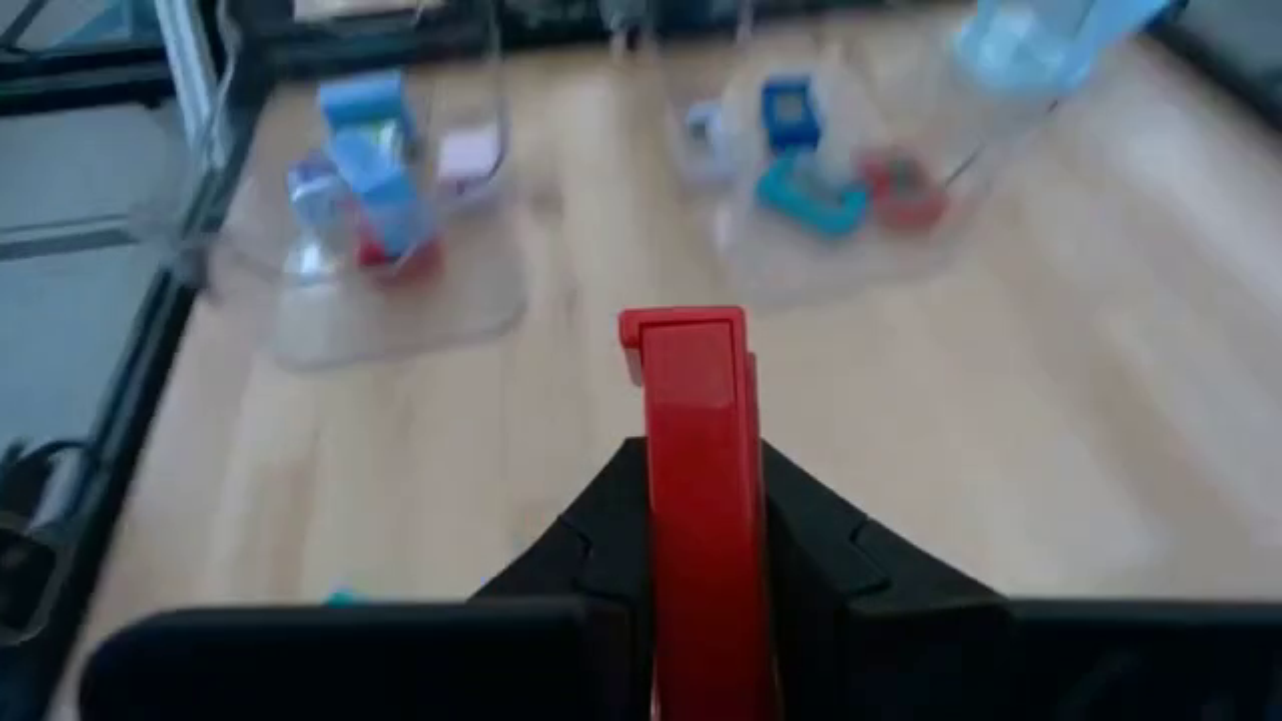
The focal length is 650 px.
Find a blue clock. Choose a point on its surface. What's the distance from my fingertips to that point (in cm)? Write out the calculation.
Where the fingertips would meet: at (701, 468), depth ~ 10.9 cm
Blue clock: at (790, 119), depth ~ 45.6 cm
Forward = object depth - fingertip depth = 45.6 - 10.9 = 34.7 cm
Right of the fingertips ~ 9.6 cm
Down from the fingertips ~ -18.6 cm
Total distance = sqrt(forward**2 + right**2 + down**2) = sqrt(34.7**2 + 9.6**2 + (-18.6)**2) = 40.5 cm
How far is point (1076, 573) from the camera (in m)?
0.28
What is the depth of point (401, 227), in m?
0.36
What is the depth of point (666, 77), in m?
0.52
